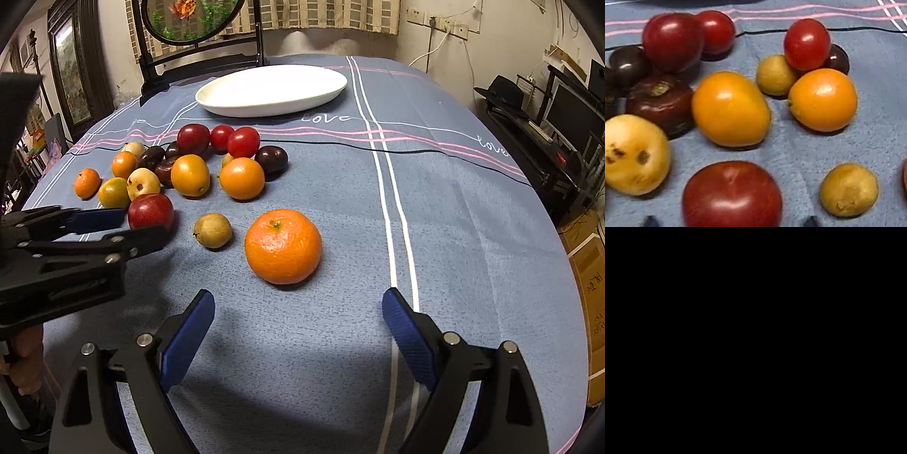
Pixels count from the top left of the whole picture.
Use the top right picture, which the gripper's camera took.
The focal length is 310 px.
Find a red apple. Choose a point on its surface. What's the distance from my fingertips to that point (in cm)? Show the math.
Where the fingertips would meet: at (728, 222), depth: about 13.1 cm
Red apple: at (733, 208), depth: about 11.1 cm
Forward = object depth - fingertip depth = 11.1 - 13.1 = -2.0 cm
Right of the fingertips: about 0.2 cm
Down from the fingertips: about -1.1 cm
Distance = sqrt(forward^2 + right^2 + down^2) = sqrt((-2.0)^2 + 0.2^2 + (-1.1)^2) = 2.3 cm
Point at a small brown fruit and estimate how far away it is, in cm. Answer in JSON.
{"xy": [848, 189], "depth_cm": 13.2}
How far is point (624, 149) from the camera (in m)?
0.129
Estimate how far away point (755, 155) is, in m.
0.165
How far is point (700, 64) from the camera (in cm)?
20.6
